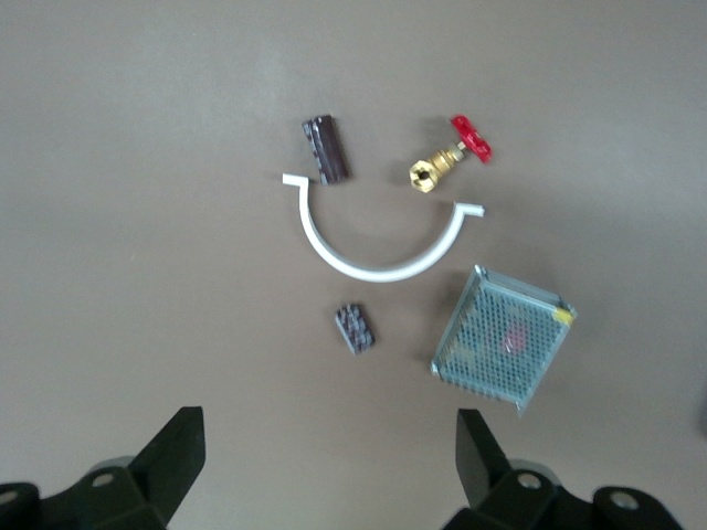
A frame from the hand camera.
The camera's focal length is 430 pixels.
1. Based on the image, should the gripper go right or left to steer clear of the dark brown electrolytic capacitor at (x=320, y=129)?
Right
2. How must the brass valve at (x=425, y=173) translate in the camera frame (left/right, up/down, forward/back) to arrive where the dark brown electrolytic capacitor at (x=320, y=129) is? (in millimetres)
Left 101 millimetres, up 39 millimetres, back 12 millimetres
